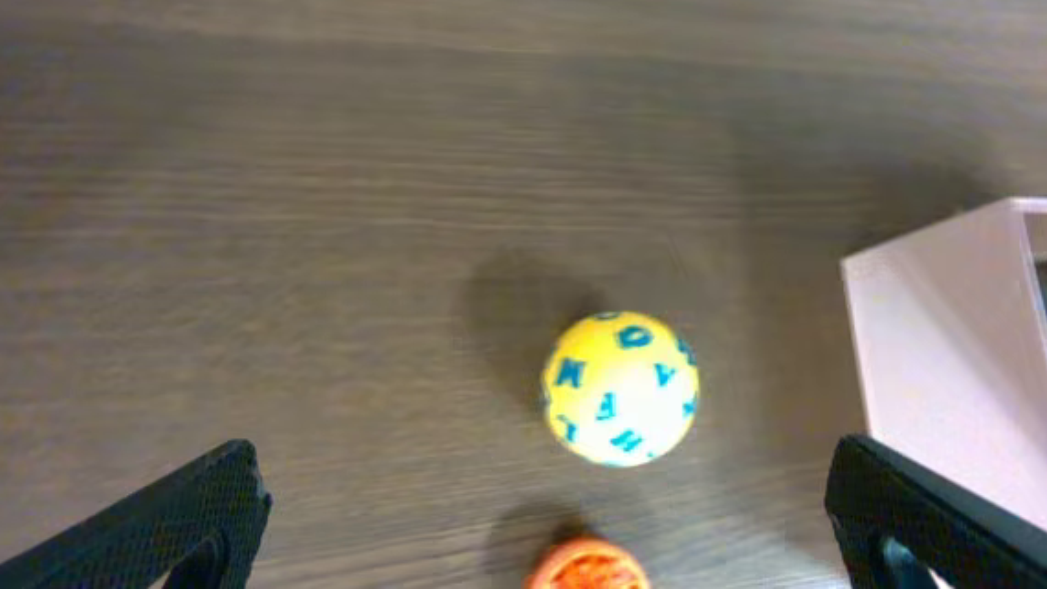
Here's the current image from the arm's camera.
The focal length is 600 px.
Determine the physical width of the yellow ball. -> 0.065 m
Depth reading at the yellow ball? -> 0.230 m
